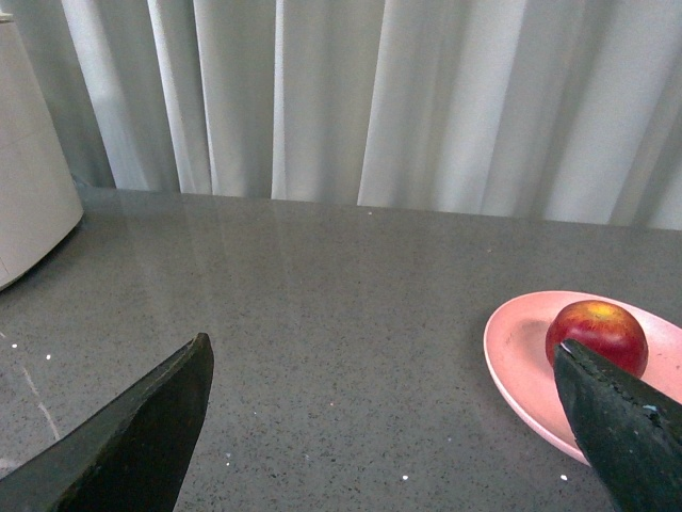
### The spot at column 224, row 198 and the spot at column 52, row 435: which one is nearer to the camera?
the spot at column 52, row 435

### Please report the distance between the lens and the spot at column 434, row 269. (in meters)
0.571 m

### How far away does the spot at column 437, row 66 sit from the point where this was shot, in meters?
0.618 m

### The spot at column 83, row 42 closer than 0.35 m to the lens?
no

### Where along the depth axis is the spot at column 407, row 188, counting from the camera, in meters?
0.732 m

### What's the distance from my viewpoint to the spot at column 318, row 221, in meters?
0.697 m

